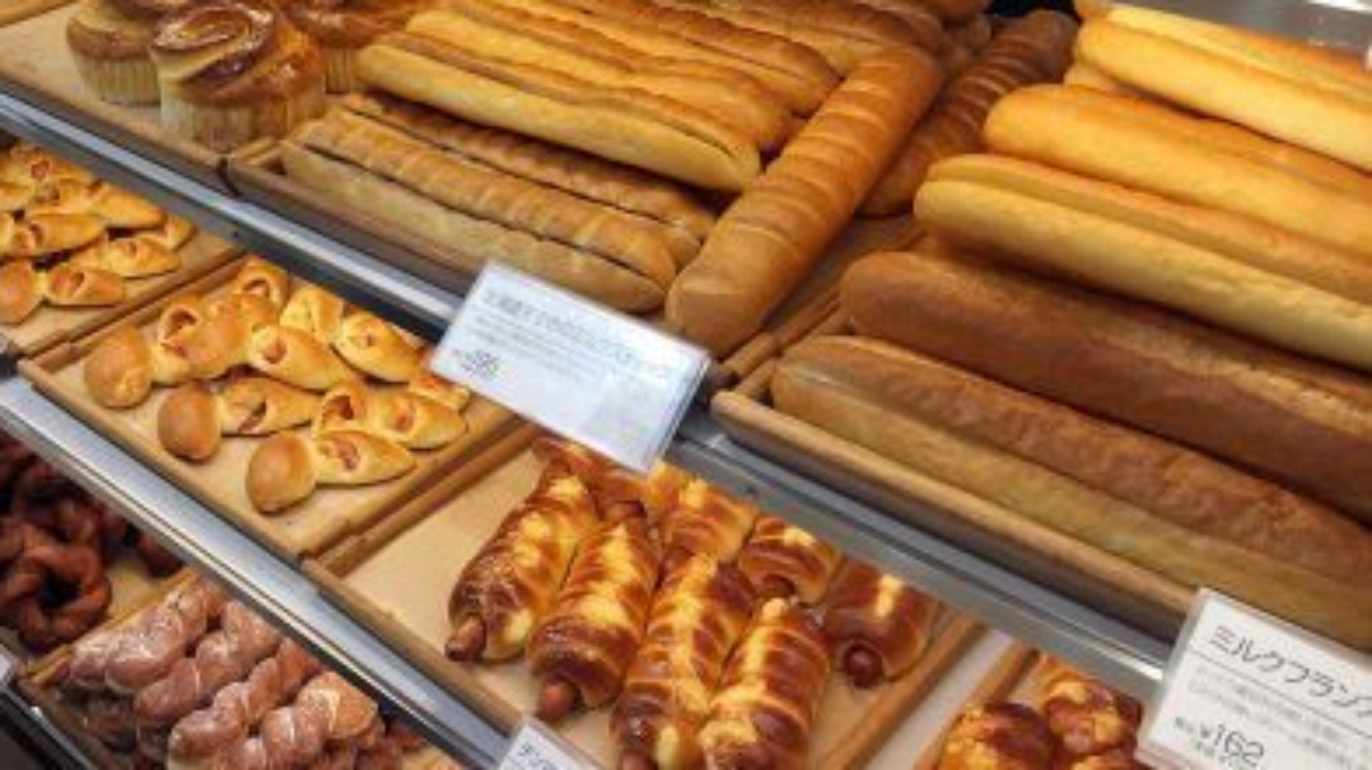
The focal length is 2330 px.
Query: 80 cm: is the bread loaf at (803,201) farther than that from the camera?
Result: yep
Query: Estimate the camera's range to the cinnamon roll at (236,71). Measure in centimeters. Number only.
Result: 125.5
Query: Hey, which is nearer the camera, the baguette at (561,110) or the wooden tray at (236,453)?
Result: baguette
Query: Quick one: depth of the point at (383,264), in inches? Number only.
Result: 44.1
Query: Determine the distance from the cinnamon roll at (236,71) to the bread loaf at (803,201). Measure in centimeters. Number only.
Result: 35.0
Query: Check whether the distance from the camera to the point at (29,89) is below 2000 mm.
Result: yep
